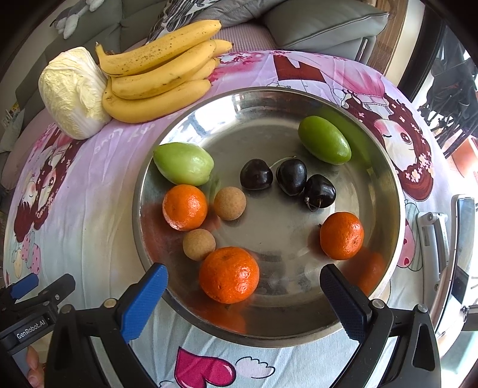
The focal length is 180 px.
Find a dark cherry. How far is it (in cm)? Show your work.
Pixel: (256, 175)
Opposite edges: (240, 174), (273, 174)
Size in pixels = 273 - 240 = 33 px
Actual size ≈ 2.9 cm
Depth = focal length · actual size / size in pixels = 180 · 2.9 / 33 = 15.8 cm
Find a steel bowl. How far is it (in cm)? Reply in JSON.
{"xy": [241, 126], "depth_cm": 19.0}
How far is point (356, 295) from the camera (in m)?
0.067
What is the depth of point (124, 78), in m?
0.167
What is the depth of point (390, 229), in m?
0.119
